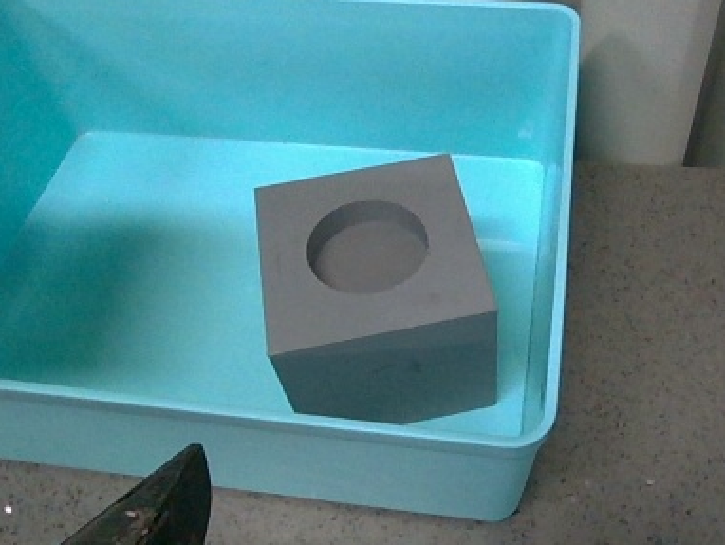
Input: Would the part of the box at pixel (82, 329) be in the half of this photo touching the neighbouring image if the neighbour went on the left?
Output: yes
Input: If the camera pans right, will the box at pixel (82, 329) drift toward the middle of the frame?
Output: no
